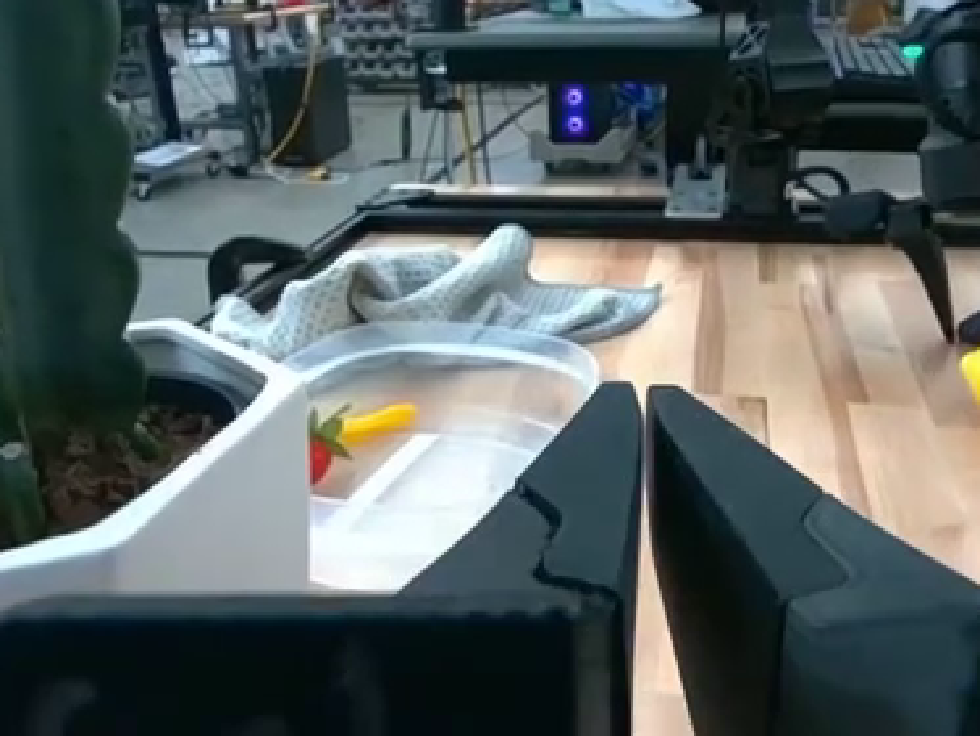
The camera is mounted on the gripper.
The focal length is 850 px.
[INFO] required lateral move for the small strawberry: Left.
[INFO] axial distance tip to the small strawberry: 12.1 inches.
